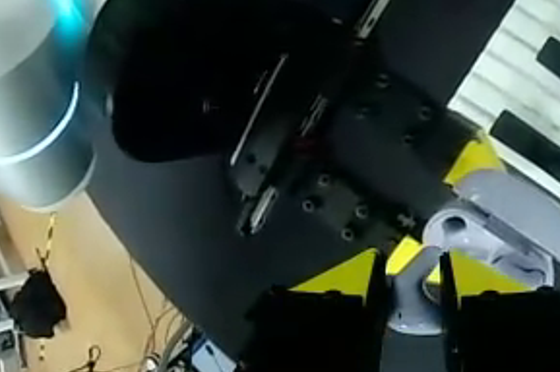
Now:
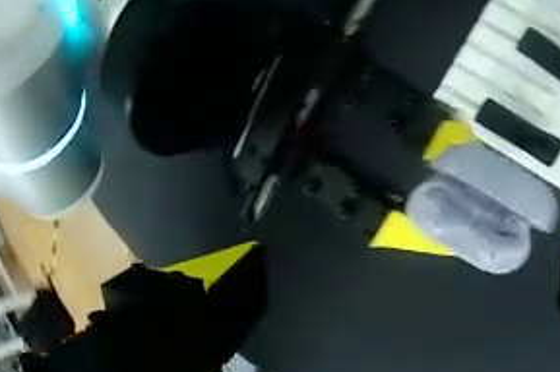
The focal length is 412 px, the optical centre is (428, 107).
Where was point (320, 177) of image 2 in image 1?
[323, 193]
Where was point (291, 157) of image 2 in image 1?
[293, 169]
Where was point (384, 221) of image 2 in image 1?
[396, 247]
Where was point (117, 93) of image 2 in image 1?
[98, 90]
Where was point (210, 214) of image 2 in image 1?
[204, 222]
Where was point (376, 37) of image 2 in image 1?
[390, 41]
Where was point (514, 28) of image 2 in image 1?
[534, 37]
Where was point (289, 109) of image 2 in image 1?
[293, 116]
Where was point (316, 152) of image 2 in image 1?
[321, 165]
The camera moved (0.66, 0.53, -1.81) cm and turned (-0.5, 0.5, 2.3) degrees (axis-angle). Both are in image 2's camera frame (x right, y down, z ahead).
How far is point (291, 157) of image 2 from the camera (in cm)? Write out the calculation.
In image 1: (293, 169)
Lens distortion: too large to triangulate
Estimated depth ≈ 18.0 cm
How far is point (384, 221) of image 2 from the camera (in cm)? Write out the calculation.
In image 1: (396, 247)
Lens distortion: too large to triangulate
Estimated depth ≈ 16.6 cm
